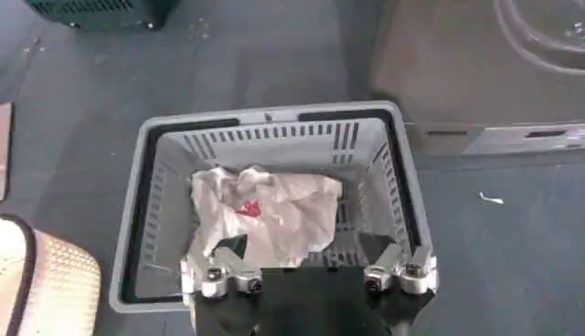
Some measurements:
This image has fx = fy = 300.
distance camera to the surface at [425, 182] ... 45.4 cm
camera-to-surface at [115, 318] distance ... 40.7 cm
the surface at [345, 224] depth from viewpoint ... 43.2 cm
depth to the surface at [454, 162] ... 46.6 cm
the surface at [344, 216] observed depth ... 43.6 cm
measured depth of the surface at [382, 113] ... 36.2 cm
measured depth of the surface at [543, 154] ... 45.9 cm
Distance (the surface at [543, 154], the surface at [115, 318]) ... 66.5 cm
